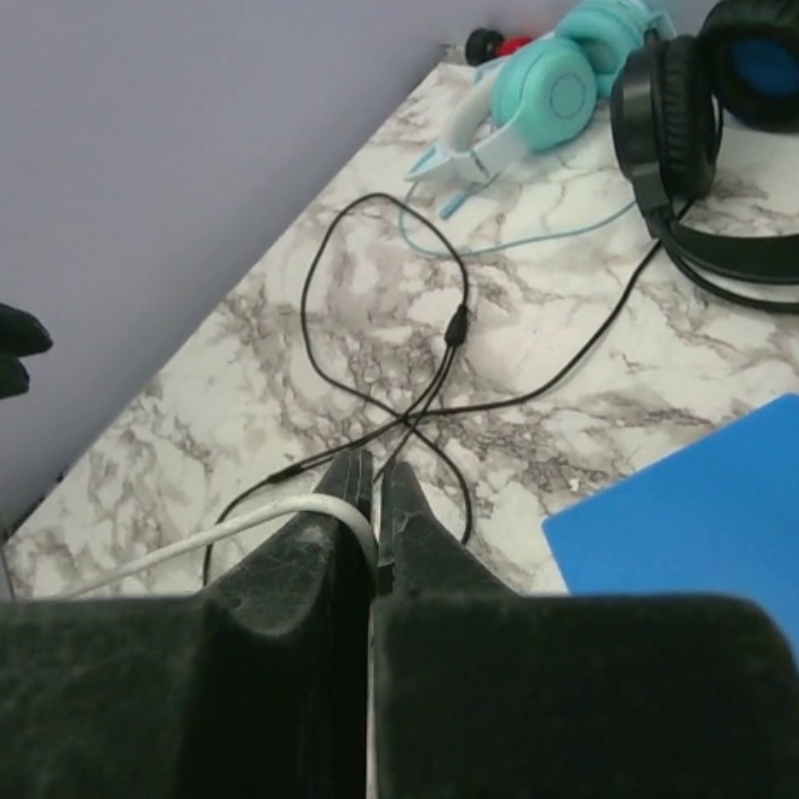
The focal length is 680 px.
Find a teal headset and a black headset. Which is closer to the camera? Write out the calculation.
Teal headset: at (541, 94), depth ≈ 53.1 cm
Black headset: at (787, 44), depth ≈ 40.7 cm
Compare the depths: 40.7 < 53.1
Closer to the camera: black headset
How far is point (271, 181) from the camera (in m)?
0.761
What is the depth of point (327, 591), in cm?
7.8
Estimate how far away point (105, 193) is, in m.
0.669
